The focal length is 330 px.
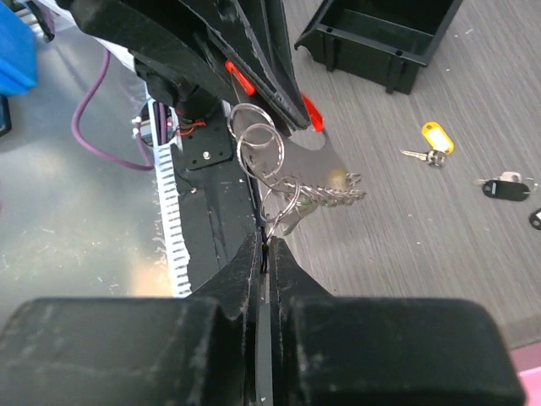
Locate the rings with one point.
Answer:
[258, 144]

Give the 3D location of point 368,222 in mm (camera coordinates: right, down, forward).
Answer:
(118, 24, 407)

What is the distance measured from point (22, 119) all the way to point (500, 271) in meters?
0.736

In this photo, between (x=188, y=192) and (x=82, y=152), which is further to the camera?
(x=82, y=152)

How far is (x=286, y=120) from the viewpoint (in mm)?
193

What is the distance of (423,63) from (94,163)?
1.549 ft

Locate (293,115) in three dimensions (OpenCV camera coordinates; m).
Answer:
(0.012, -0.049, 0.188)

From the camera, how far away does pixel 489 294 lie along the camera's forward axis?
361 mm

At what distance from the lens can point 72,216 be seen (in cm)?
48.6

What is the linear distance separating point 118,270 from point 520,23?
634 mm

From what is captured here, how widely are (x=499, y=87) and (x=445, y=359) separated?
1.654ft

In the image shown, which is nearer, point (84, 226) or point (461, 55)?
point (461, 55)

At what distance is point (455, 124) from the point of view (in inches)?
16.48

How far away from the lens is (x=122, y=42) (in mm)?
143

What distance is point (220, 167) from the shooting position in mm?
463

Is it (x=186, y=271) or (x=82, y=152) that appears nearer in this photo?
(x=186, y=271)

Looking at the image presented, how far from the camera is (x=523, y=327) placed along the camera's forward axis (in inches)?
13.66

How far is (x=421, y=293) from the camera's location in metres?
0.374
